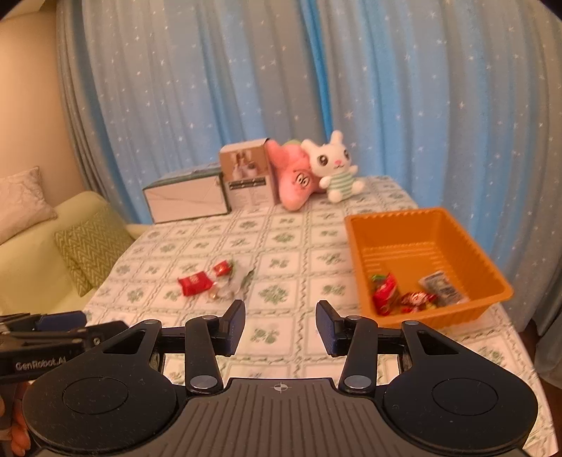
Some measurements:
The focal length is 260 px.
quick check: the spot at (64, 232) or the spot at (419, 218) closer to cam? spot at (419, 218)
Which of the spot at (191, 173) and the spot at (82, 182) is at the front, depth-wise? spot at (191, 173)
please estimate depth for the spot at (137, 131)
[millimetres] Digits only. 1118
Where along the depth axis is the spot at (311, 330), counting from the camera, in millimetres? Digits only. 350
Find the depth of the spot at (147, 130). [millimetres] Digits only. 1086
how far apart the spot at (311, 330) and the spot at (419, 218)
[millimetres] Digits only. 302
